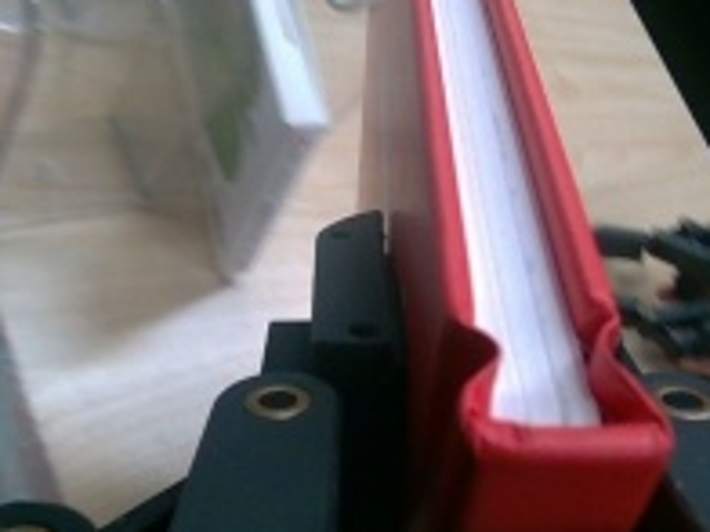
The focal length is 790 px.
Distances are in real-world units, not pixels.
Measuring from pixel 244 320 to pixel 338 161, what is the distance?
0.419 ft

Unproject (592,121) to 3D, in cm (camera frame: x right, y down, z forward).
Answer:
(19.5, -11.9, 64.9)

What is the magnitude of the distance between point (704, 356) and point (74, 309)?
14.58 inches

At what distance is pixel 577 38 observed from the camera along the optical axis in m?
0.695

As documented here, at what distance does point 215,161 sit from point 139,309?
0.075 meters

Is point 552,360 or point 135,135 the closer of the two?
point 552,360

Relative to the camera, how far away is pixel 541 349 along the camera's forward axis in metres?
0.064

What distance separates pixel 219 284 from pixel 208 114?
0.083 m

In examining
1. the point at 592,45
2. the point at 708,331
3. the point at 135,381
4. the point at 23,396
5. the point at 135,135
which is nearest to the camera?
the point at 23,396

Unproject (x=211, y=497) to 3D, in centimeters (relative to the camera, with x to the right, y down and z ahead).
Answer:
(-1.2, 1.9, 6.3)

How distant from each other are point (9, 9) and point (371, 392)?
368mm

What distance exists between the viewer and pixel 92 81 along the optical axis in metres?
0.388

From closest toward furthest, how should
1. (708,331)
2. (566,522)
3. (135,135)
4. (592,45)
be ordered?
(566,522) < (135,135) < (708,331) < (592,45)

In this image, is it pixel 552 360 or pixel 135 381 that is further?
pixel 135 381

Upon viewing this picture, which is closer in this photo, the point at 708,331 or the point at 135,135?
the point at 135,135

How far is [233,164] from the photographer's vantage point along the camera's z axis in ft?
1.088

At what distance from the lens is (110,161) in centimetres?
37.4

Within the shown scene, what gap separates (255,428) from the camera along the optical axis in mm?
73

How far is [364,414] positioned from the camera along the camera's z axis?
0.275ft

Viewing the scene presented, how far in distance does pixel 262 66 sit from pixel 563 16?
1.616 ft

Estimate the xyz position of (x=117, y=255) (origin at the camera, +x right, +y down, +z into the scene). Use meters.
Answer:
(-0.108, -0.005, 0.356)

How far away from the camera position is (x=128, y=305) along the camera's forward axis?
1.146ft

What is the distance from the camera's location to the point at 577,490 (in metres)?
0.058
